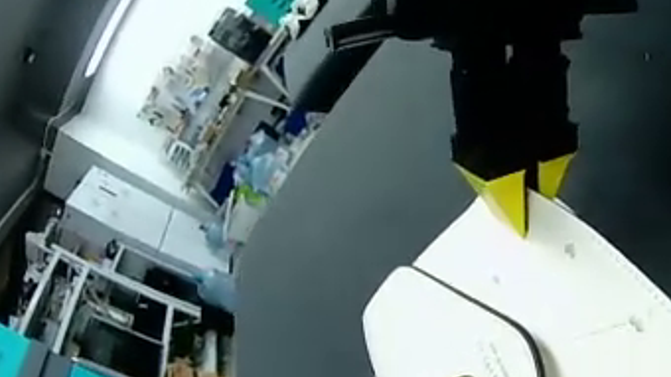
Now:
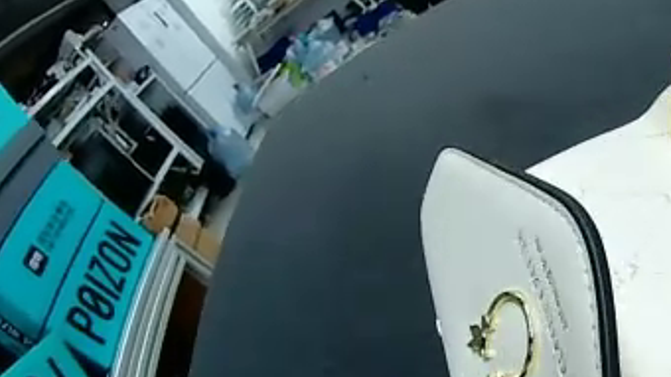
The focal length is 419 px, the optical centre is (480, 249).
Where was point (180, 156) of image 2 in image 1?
[177, 312]
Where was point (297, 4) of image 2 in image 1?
[225, 129]
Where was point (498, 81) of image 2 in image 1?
[387, 190]
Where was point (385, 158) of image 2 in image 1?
[328, 291]
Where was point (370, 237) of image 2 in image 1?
[336, 366]
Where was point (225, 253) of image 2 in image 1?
out of view
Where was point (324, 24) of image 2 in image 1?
[257, 138]
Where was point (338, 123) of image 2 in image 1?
[286, 263]
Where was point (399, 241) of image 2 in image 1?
[356, 364]
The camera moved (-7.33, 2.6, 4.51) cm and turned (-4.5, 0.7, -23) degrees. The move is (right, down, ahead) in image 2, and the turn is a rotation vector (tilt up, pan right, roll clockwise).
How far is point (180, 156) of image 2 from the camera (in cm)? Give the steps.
Match in image 1: (177, 312)
Lens distortion: too large to triangulate
Estimated depth ≈ 270.8 cm
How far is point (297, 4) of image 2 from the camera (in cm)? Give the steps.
Match in image 1: (225, 129)
Lens distortion: too large to triangulate
Estimated depth ≈ 335.2 cm
